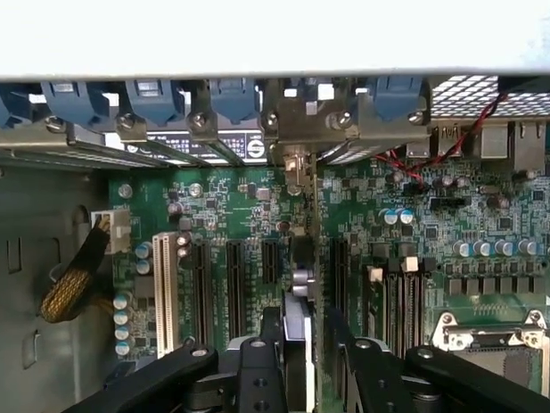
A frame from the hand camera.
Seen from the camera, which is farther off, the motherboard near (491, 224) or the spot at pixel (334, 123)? My answer is the motherboard near (491, 224).
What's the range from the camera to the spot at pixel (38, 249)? Somewhere near 15.7 centimeters.
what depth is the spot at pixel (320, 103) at That's 9.9 centimeters.
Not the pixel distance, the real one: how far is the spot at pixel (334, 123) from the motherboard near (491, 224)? About 16.4 centimeters apart.
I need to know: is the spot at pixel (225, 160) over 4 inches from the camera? yes
